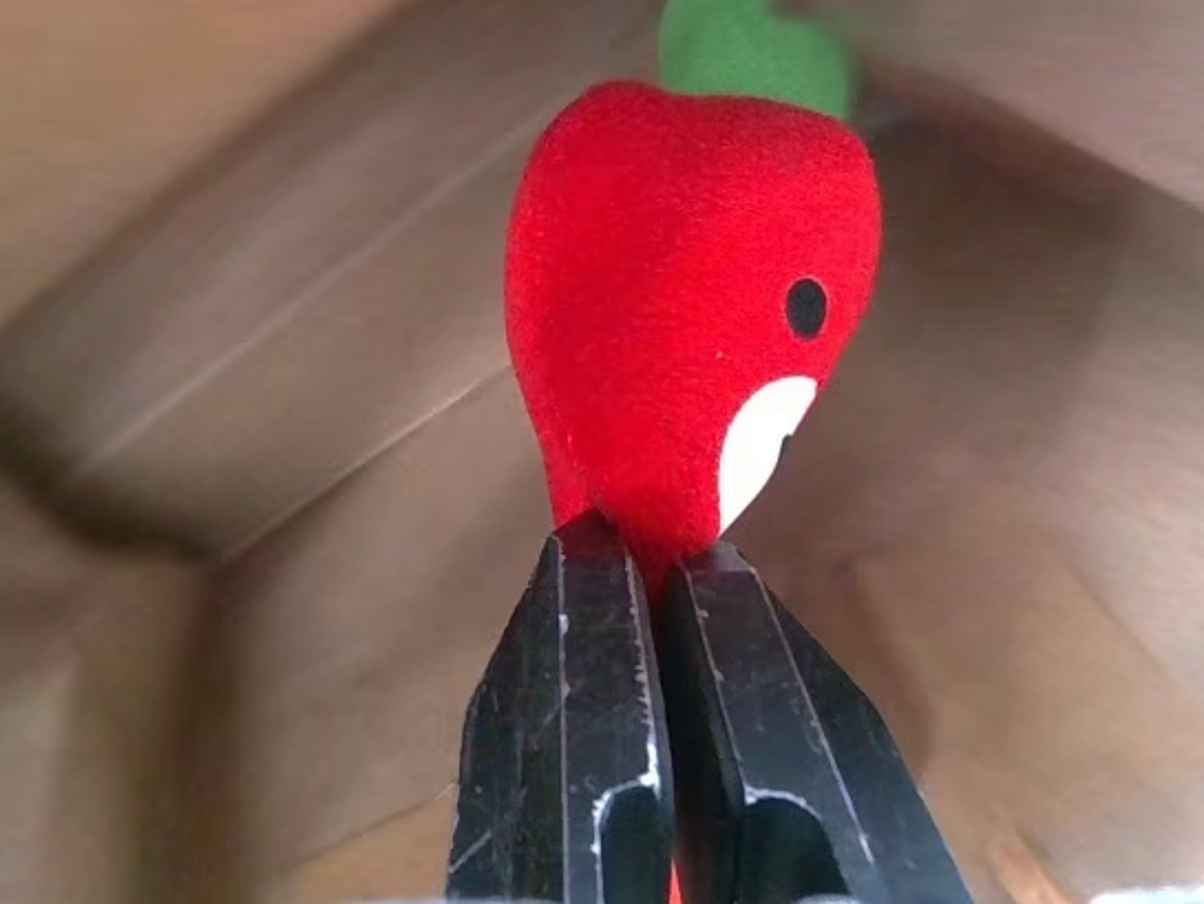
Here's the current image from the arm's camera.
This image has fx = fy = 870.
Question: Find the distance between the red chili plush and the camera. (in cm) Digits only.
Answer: 8.9

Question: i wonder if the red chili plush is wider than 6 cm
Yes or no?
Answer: No.

